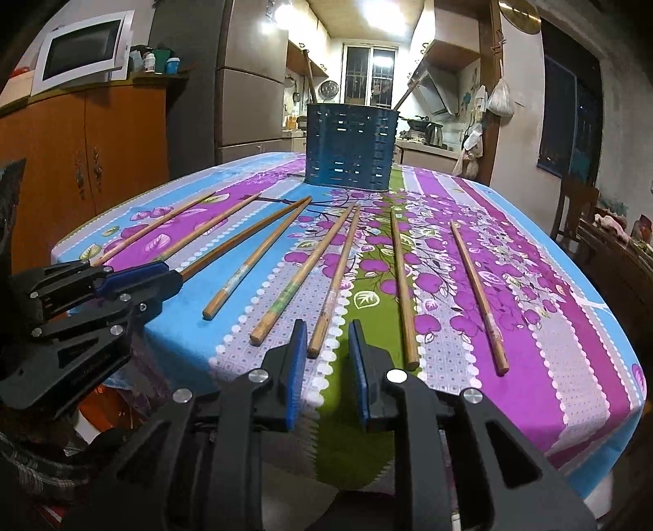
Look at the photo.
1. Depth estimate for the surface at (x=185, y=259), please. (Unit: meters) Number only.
0.189
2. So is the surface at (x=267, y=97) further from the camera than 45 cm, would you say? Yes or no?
yes
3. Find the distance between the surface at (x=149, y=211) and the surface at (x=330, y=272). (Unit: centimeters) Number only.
30.0
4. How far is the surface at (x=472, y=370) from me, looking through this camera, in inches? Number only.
4.4
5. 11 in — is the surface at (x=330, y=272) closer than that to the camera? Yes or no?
yes
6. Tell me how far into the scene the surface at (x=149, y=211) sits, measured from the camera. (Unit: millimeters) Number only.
293
